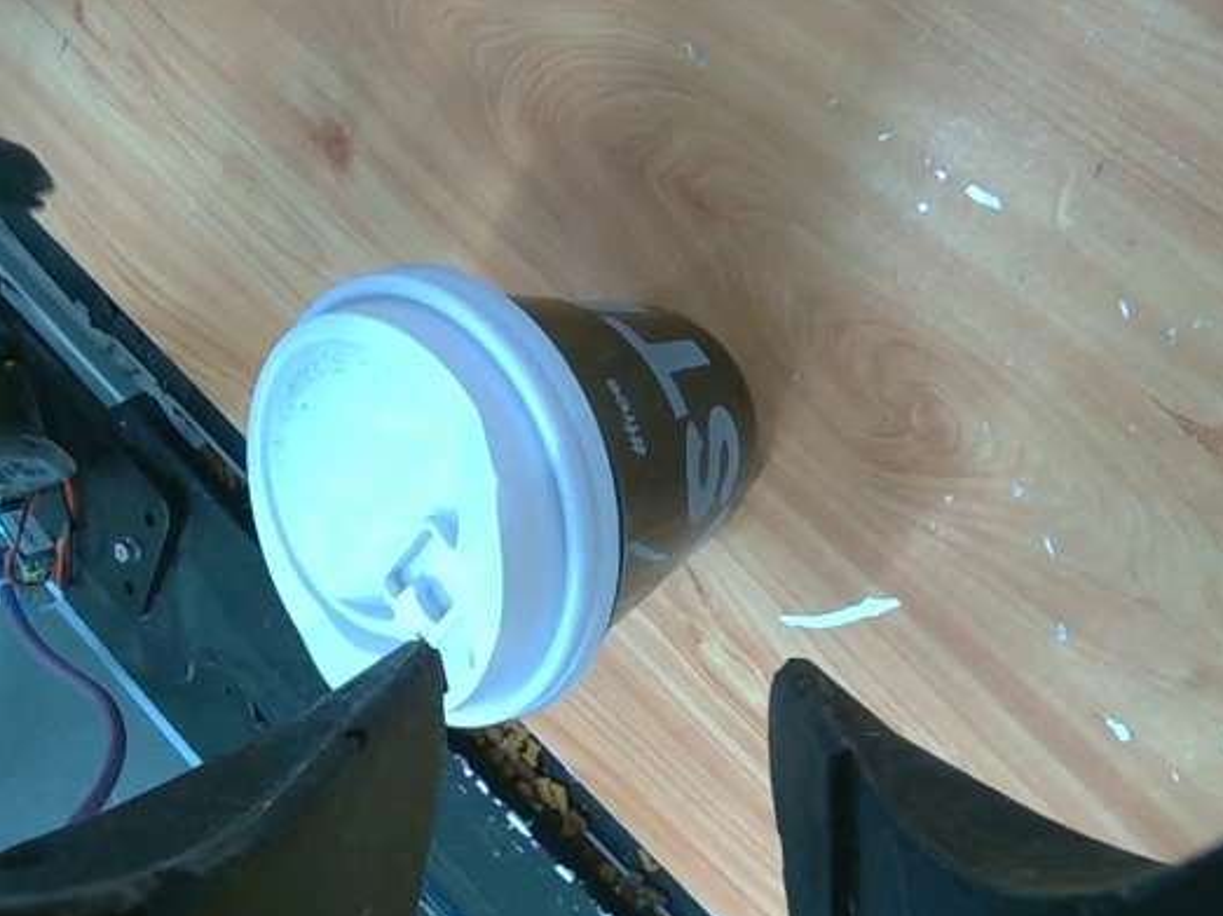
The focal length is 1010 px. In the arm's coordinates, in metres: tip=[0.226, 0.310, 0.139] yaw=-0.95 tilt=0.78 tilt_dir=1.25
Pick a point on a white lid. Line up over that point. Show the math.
White lid: at (429, 469)
Spot straight below the gripper: (873, 502)
Gap right in the picture ≈ -0.048 m
Gap up in the picture ≈ 0.023 m
Picture right, in the arm's axes = (cos(yaw), sin(yaw)) = (cos(-0.95), sin(-0.95)) = (0.582, -0.813)
Picture up, in the arm's axes = (-sin(yaw), cos(yaw)) = (0.813, 0.582)
Move = gap right · picture right + gap up · picture up = -0.048 · (0.582, -0.813) + 0.023 · (0.813, 0.582) = (-0.009, 0.052) m
New position = tip + move = (0.226, 0.310) + (-0.009, 0.052) = (0.217, 0.362) m
Distance to move = √((-0.009)² + 0.052²) = 0.053 m
Lined up to begin with (within 0.02 m)? 0.053 ≥ 0.02, so no
